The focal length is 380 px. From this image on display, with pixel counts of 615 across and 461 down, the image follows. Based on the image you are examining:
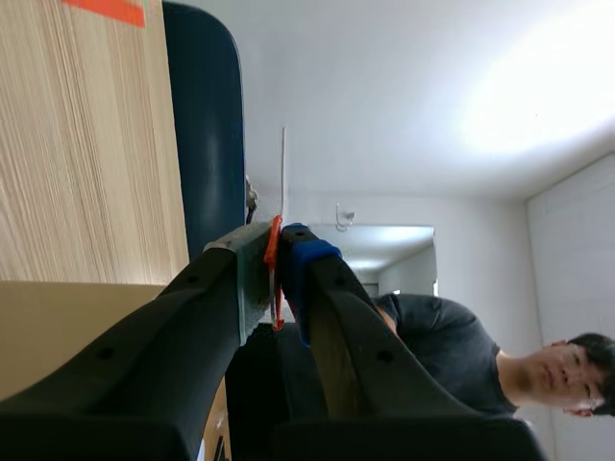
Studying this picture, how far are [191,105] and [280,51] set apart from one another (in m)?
0.887

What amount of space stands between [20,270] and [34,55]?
140 mm

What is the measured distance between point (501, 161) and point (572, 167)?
411 millimetres

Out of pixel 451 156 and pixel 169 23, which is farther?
pixel 451 156

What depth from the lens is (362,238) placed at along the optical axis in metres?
2.813

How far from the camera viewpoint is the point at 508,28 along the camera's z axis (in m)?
1.176

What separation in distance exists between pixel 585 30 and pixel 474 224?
1588mm

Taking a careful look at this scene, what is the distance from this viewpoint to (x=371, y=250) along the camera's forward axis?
2.945m

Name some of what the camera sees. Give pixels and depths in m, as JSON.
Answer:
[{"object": "person", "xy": [432, 337], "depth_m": 0.952}]

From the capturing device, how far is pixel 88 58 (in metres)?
0.302

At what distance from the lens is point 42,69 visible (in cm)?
25.1

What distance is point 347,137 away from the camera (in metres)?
1.901

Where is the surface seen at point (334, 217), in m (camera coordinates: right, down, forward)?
(0.154, -0.076, 2.703)

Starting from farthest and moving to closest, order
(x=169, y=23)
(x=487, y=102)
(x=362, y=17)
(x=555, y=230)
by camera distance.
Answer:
(x=555, y=230) → (x=487, y=102) → (x=362, y=17) → (x=169, y=23)

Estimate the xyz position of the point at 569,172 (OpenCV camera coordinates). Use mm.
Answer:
(1490, -325, 2164)

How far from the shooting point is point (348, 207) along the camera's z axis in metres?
2.709

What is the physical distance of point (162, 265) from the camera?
473 millimetres
